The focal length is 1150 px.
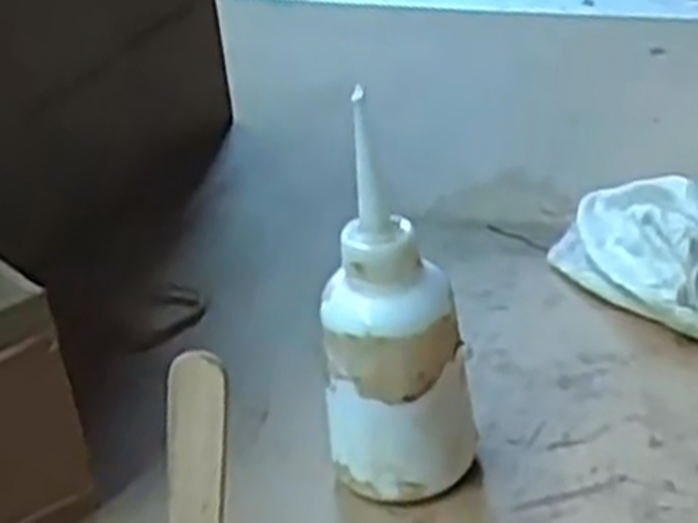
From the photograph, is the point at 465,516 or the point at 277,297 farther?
the point at 277,297

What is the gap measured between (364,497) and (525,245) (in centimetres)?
23.7

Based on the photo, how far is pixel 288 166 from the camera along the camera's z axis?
0.830m

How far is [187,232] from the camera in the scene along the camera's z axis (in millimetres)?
702

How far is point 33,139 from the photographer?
2.089 ft

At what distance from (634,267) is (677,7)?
936 mm

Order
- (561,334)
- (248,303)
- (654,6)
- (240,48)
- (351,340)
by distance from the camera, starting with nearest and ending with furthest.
(351,340) → (561,334) → (248,303) → (240,48) → (654,6)

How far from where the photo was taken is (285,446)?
1.733 ft

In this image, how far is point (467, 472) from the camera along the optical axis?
1.624ft

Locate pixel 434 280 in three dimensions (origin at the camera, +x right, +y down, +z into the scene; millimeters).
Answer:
(34, 7, 458)

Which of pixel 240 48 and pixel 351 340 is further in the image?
pixel 240 48

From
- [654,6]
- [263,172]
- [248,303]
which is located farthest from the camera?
[654,6]

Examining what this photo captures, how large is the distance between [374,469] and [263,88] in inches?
18.38

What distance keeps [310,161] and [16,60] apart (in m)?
0.259

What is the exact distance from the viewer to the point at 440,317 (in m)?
0.458

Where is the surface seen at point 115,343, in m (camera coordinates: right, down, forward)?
(-0.118, 0.042, 0.601)

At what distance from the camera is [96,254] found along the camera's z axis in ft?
2.072

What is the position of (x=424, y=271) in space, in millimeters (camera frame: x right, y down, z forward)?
(30, 4, 454)

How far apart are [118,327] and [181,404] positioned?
28.1 cm

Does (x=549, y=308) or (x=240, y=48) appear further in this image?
(x=240, y=48)

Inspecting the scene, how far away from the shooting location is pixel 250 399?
0.551 metres

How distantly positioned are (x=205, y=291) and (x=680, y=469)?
296mm

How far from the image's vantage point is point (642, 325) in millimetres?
575
